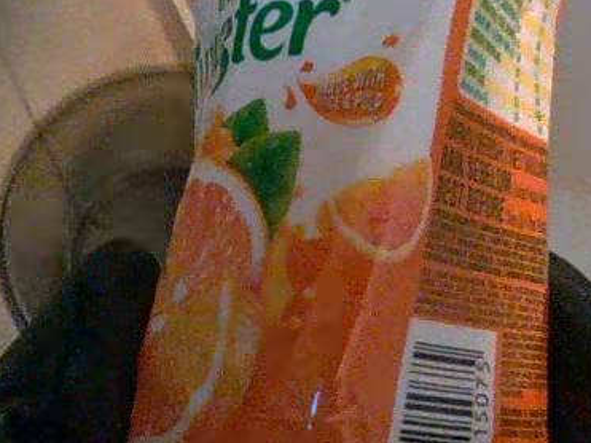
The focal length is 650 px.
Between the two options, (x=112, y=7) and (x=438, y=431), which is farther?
(x=112, y=7)

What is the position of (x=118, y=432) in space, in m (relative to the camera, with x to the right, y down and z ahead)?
(-0.020, 0.023, 0.070)

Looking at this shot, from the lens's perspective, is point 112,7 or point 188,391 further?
point 112,7

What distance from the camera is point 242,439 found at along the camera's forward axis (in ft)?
0.21

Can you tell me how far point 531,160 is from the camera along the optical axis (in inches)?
3.01

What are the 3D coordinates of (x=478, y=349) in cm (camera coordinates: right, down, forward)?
(1.9, 1.3, 6.7)

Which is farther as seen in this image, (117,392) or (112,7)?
(112,7)

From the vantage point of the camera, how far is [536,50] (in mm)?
80

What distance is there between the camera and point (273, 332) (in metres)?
0.07

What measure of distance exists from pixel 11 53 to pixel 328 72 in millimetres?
666

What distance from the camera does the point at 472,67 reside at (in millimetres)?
71

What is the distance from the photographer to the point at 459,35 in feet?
0.23

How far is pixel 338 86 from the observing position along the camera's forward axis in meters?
0.07

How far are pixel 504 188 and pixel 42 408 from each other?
5.4 centimetres

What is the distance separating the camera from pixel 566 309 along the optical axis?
7.9cm

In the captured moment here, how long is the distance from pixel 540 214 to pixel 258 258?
0.03 m

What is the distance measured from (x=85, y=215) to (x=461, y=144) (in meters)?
0.55

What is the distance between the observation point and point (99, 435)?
6.6 centimetres

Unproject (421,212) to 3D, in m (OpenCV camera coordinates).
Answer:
(0.013, -0.001, 0.066)

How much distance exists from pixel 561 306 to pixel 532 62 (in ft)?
0.10

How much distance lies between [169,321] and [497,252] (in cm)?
3.7
